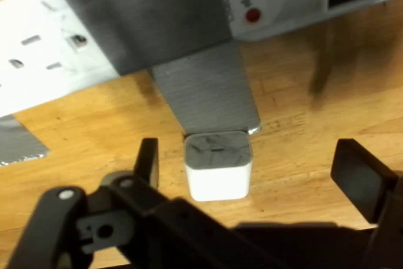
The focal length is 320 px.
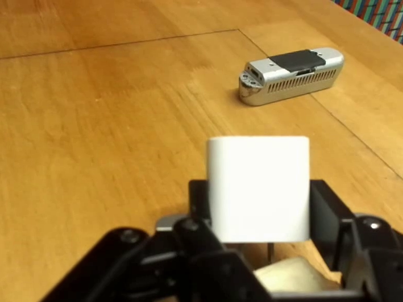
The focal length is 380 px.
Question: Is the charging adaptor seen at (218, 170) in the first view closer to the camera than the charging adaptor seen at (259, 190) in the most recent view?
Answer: No

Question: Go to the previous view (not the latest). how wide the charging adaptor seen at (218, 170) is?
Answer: 40 mm

